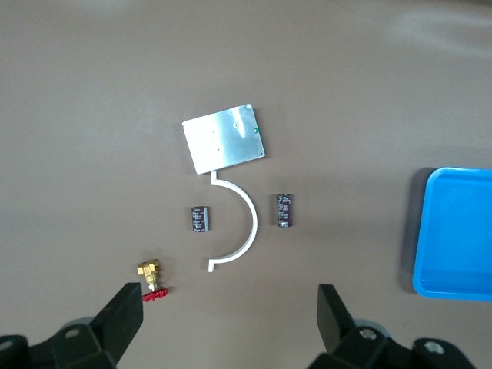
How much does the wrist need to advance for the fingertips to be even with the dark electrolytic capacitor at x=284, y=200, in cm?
40.4
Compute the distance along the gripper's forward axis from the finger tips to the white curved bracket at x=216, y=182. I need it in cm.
40.6
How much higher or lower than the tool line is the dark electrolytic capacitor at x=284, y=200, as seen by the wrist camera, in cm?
up 0.3
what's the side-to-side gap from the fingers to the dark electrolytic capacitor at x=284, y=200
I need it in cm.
right 7.8
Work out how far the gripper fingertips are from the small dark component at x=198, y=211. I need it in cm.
41.2
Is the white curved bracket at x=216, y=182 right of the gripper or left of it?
left
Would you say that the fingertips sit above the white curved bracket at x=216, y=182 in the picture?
no
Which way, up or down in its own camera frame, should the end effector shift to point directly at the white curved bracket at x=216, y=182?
up
